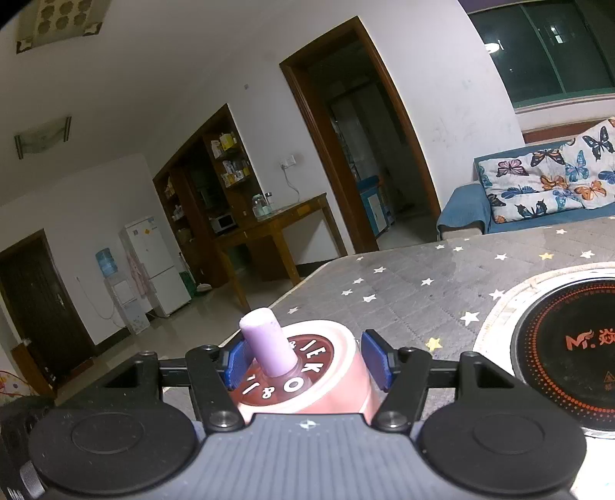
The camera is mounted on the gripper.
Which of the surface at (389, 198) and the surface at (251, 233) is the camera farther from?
surface at (389, 198)
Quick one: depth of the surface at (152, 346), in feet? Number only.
9.3
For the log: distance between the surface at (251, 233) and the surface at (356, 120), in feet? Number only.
9.6
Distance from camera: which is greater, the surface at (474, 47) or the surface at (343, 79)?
surface at (343, 79)
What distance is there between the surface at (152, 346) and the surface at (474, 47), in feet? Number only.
13.3
